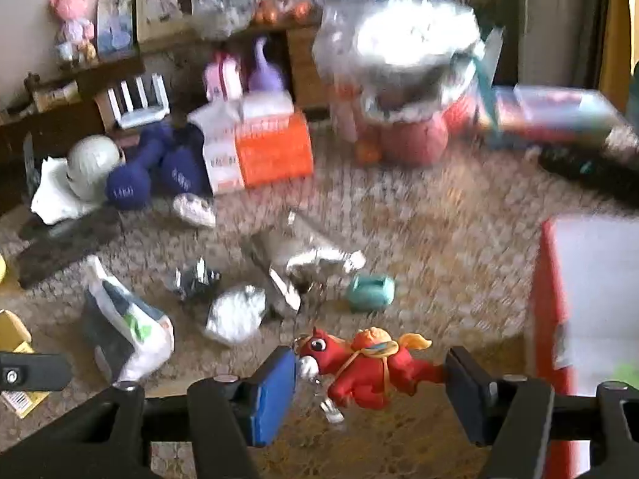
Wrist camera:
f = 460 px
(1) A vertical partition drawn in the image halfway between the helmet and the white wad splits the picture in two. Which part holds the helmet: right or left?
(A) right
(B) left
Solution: (B)
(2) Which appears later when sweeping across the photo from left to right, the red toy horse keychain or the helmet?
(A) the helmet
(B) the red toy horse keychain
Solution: (B)
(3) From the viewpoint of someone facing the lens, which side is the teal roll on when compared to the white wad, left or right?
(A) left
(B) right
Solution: (A)
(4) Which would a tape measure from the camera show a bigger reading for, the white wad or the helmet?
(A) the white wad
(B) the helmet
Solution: (B)
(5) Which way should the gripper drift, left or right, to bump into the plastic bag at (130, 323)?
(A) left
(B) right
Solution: (A)
